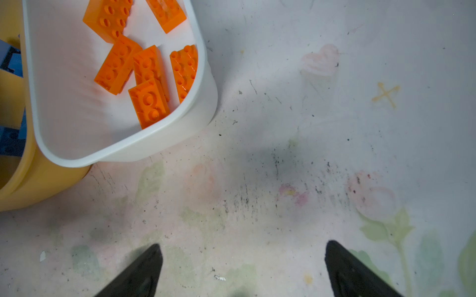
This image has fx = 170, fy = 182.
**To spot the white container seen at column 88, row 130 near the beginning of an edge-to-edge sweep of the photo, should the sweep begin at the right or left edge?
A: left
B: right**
A

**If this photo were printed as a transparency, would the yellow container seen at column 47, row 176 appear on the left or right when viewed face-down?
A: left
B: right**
B

